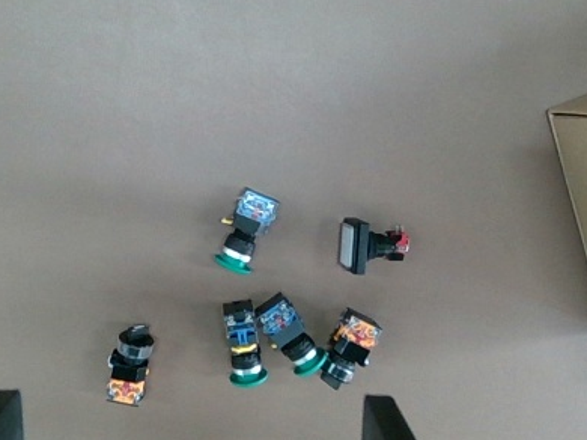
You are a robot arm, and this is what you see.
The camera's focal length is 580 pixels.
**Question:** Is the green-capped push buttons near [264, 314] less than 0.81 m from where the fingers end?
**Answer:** yes

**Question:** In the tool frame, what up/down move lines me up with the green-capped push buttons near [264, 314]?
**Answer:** 0.101 m down

